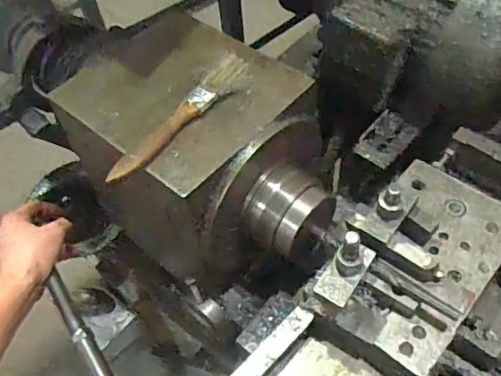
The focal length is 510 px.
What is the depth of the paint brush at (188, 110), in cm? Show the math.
Opposite edges: (106, 176), (249, 68)
Real size parallel to the image plane ≈ 14.3 cm
Size in pixels = sqrt((249 - 106)^2 + (176 - 68)^2) = 179 px
Distance = focal length * real size / size in pixels = 510 * 14.3 / 179 = 40.7 cm
